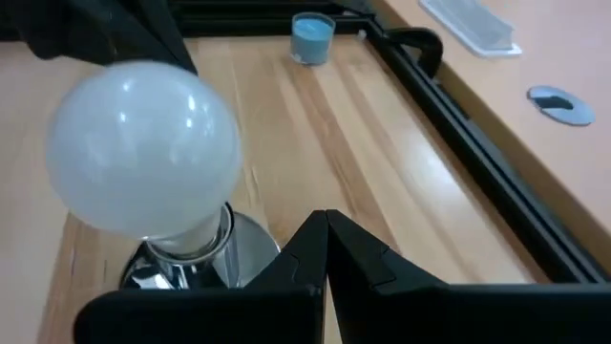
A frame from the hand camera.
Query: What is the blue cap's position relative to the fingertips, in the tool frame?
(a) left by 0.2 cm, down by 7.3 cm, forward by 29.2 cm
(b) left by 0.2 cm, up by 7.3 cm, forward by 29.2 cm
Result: (b) left by 0.2 cm, up by 7.3 cm, forward by 29.2 cm
